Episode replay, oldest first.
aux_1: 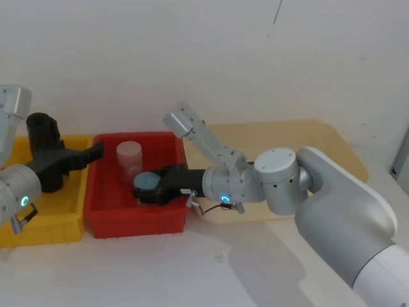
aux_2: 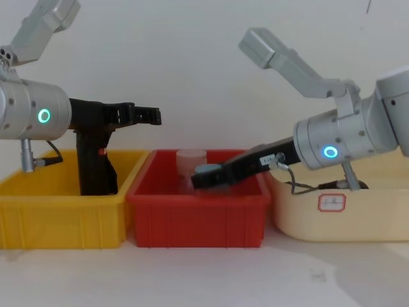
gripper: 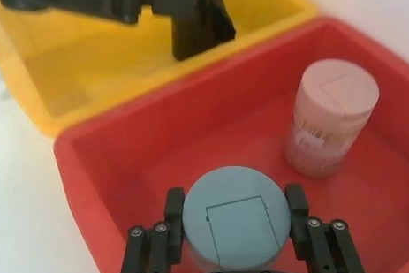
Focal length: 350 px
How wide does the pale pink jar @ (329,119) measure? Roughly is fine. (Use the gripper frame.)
46 mm
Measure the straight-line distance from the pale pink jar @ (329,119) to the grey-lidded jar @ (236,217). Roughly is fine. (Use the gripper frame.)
92 mm
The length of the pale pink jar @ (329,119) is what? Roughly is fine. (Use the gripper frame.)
88 mm
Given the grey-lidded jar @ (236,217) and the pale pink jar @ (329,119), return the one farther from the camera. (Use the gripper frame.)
the pale pink jar
